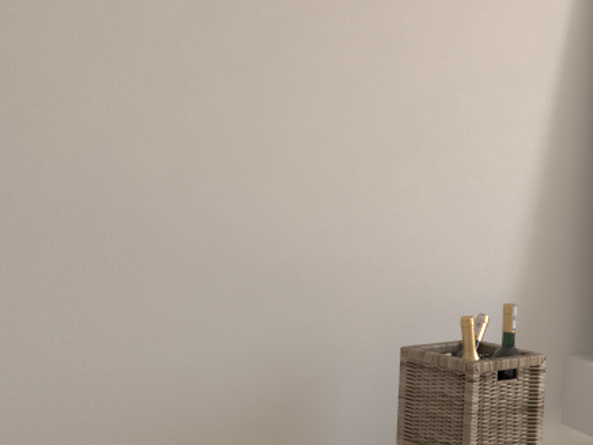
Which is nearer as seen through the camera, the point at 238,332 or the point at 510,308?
the point at 510,308

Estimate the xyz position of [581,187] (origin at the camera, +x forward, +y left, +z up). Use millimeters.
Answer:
(3628, -876, 108)

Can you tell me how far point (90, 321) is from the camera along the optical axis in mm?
3222

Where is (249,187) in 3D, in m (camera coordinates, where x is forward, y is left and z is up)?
(3.32, 0.13, 0.10)

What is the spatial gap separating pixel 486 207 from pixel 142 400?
1.13 m

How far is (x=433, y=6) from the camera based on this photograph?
344 cm

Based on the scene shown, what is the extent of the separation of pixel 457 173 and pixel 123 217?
97cm

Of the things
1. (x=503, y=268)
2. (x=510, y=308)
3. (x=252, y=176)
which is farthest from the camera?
(x=503, y=268)

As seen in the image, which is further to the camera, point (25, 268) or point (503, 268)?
point (503, 268)

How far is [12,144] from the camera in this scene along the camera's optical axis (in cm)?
313

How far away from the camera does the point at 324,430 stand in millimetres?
3437

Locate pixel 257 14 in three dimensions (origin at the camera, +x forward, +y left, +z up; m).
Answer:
(3.29, 0.10, 0.57)

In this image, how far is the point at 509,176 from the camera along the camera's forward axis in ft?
11.7

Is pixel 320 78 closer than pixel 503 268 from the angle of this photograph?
Yes

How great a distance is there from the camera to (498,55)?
3513 mm

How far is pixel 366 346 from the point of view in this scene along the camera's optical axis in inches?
136

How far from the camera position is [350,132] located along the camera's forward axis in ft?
11.1

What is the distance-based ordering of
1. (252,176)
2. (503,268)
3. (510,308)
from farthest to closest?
(503,268), (252,176), (510,308)

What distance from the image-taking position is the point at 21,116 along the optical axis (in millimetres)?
3130

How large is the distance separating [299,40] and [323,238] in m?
0.56

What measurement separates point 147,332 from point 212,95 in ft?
2.15

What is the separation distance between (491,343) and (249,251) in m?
0.71

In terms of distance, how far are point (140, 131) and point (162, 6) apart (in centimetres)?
34
